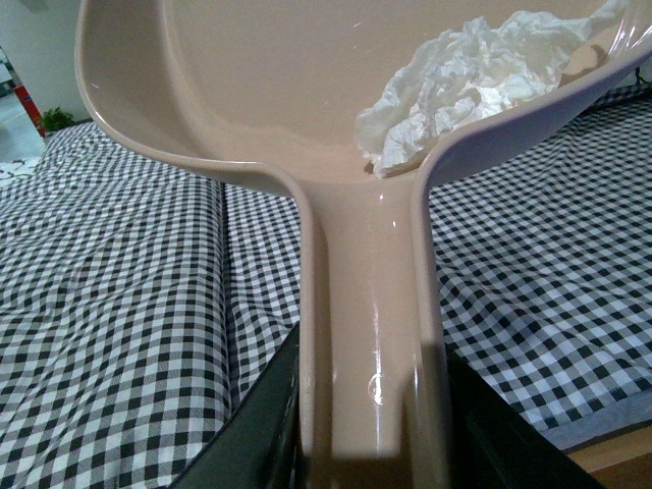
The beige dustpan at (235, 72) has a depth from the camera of 19.8 centimeters.
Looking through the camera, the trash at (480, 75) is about 12.5 centimeters away.
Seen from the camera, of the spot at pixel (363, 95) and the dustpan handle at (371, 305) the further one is the spot at pixel (363, 95).
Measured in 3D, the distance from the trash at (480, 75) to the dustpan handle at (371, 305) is 8.5 centimeters.
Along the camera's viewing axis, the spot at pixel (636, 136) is 78.1 centimeters out.
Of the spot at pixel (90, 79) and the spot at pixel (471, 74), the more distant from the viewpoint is the spot at pixel (90, 79).
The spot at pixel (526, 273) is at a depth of 50.8 centimeters.
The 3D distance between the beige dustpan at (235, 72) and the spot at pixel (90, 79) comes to 6.4 centimeters.
